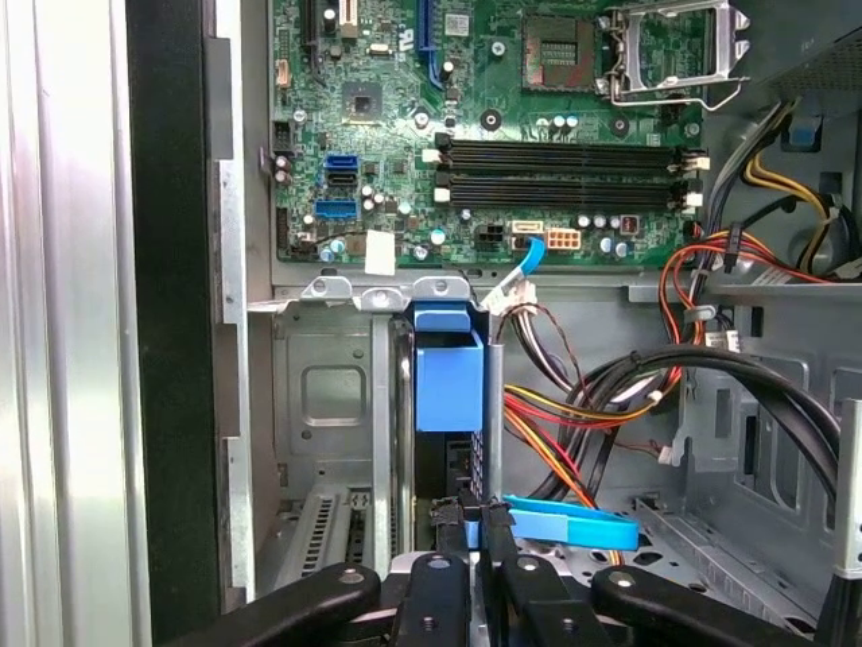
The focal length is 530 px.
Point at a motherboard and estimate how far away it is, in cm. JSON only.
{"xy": [453, 127], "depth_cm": 30.1}
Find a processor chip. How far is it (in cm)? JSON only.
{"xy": [558, 41], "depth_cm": 30.1}
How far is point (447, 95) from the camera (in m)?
0.298
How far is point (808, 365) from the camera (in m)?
0.236
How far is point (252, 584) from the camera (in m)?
0.156
